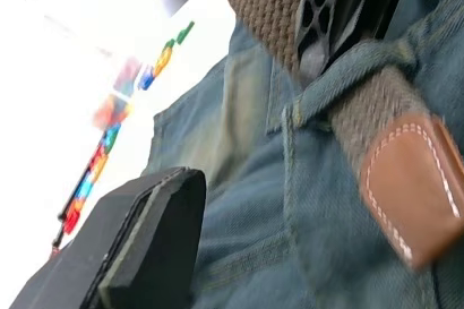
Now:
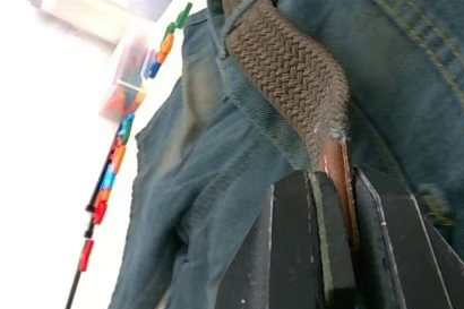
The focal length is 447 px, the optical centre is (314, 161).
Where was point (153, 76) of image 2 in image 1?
[145, 88]
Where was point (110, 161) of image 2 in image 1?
[89, 169]
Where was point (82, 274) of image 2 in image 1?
hidden
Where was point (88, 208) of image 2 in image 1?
[60, 217]
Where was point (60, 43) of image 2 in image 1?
[55, 45]
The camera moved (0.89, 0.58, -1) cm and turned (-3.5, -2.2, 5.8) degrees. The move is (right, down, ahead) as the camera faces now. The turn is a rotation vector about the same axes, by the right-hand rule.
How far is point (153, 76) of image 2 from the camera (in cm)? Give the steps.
In image 1: (145, 88)
Lens distortion: small
Without the rotation = (145, 88) rotated by (3.5, 2.2, -5.8) degrees = (155, 78)
Parallax in x = 155 − 153 = 2 px, too small to triangulate
Estimated depth ≈ 65.1 cm
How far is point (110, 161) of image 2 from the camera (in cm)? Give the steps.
In image 1: (89, 169)
Lens distortion: small
Without the rotation = (89, 169) rotated by (3.5, 2.2, -5.8) degrees = (111, 163)
Parallax in y = 163 − 161 = 2 px, too small to triangulate
Estimated depth ≈ 64.7 cm
